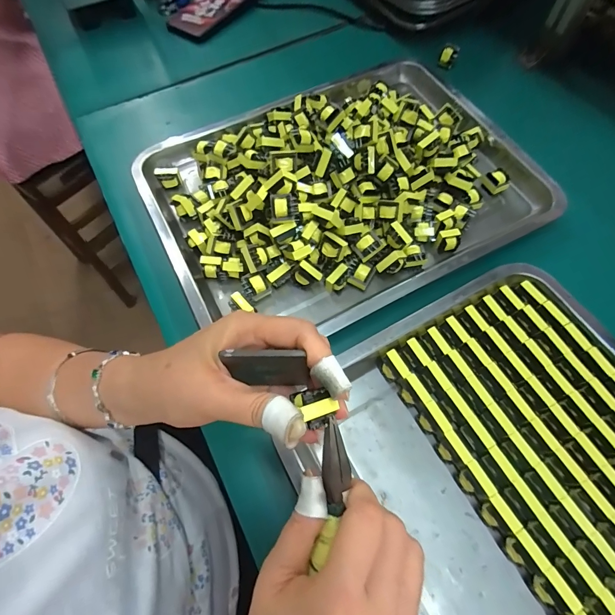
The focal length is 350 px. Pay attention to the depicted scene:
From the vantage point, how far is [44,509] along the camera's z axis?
0.646 feet

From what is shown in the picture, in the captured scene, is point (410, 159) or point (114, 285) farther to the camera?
point (114, 285)

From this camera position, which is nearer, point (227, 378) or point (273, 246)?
point (227, 378)

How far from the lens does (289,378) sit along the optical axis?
217 mm

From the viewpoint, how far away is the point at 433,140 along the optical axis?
355 mm

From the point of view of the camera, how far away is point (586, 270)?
54.0 centimetres

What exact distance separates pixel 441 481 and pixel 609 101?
0.575 meters

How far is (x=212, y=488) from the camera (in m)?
0.399

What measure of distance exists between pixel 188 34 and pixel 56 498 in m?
0.632

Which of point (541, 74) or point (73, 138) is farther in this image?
point (73, 138)

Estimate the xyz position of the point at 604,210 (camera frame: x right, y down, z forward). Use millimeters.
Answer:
(444, -146, 527)

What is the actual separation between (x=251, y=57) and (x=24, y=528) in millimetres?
587

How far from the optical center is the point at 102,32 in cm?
56.3

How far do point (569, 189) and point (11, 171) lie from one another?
1.033m

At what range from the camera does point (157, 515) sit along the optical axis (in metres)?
0.296

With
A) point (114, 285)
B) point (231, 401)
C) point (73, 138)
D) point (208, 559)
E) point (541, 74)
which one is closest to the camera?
point (231, 401)

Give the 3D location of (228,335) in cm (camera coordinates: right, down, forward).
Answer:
(-4.5, 1.6, 20.2)

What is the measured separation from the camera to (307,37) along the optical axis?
1.780 ft

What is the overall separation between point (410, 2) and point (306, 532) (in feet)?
2.017

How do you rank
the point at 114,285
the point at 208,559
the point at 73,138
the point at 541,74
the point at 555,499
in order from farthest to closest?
the point at 114,285 → the point at 73,138 → the point at 541,74 → the point at 208,559 → the point at 555,499

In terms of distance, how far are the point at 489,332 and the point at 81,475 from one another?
0.319m

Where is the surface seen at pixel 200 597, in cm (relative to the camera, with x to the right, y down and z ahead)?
(-9.6, 26.0, 31.5)

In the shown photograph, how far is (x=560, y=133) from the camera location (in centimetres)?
51.8
